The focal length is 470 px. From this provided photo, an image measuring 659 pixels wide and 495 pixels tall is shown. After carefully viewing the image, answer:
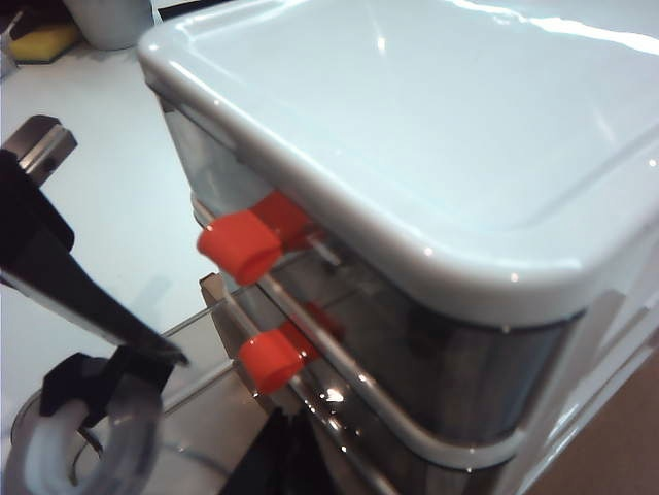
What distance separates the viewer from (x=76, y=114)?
0.645 m

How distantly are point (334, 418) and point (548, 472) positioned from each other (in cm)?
10.0

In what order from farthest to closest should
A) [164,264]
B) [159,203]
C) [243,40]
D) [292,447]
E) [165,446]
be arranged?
1. [159,203]
2. [164,264]
3. [165,446]
4. [243,40]
5. [292,447]

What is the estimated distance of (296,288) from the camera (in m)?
0.116

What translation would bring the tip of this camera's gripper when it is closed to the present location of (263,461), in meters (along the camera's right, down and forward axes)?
(-0.004, 0.000, -0.014)

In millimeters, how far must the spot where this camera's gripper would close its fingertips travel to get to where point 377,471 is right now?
54

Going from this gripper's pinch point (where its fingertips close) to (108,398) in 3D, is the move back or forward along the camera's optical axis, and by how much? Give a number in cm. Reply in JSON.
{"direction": "forward", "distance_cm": 4.1}

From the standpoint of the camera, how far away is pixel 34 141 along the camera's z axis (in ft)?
0.584

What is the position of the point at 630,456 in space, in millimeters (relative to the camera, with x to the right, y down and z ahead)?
(117, 84, 186)

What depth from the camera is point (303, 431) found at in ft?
0.290

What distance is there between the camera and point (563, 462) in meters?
0.187

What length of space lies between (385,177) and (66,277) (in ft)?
0.435

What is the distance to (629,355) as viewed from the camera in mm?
162

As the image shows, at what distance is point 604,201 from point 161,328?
35.3cm

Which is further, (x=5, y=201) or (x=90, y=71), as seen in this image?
(x=90, y=71)

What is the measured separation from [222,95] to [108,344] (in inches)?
12.21

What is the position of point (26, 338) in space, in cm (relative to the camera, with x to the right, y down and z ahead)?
(-24.1, 7.2, 36.7)

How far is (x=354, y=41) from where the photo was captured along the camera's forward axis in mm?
117

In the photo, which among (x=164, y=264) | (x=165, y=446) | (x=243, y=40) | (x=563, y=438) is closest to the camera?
(x=243, y=40)

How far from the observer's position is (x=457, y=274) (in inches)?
2.49

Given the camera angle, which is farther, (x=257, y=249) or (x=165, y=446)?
(x=165, y=446)

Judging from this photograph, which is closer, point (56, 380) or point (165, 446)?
point (56, 380)

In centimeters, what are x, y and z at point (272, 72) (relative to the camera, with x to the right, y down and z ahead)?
(-1.5, -4.0, 10.9)

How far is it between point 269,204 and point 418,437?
0.059 meters

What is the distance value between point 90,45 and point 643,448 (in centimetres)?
95.8

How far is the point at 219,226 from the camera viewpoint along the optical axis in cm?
10.6

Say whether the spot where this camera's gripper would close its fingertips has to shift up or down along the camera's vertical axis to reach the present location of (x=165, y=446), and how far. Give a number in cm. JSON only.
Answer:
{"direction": "down", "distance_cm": 8.9}
